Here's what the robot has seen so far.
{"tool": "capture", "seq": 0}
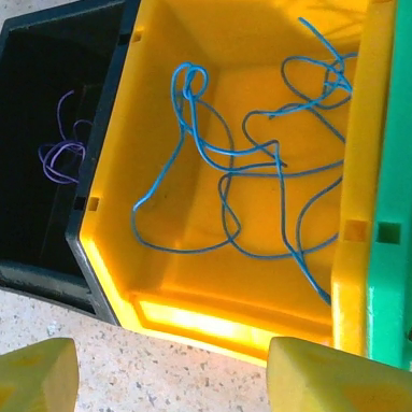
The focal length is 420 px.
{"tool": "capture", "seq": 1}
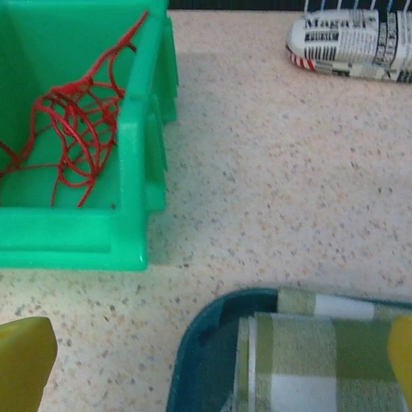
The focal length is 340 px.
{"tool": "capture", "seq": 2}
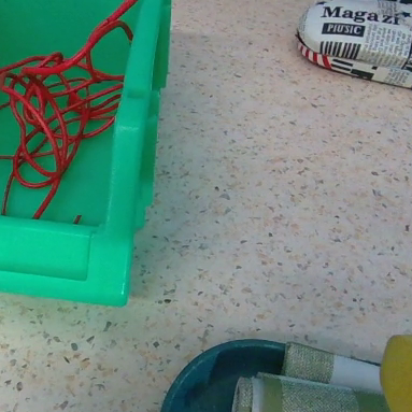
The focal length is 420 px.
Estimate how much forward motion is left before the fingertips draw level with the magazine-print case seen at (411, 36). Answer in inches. 9.1
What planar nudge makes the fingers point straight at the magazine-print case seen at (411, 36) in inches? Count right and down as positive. (6.4, -1.9)
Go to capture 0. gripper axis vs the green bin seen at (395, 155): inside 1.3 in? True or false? False.
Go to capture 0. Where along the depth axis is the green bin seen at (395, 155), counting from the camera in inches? 5.2
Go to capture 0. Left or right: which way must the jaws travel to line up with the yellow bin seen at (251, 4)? right
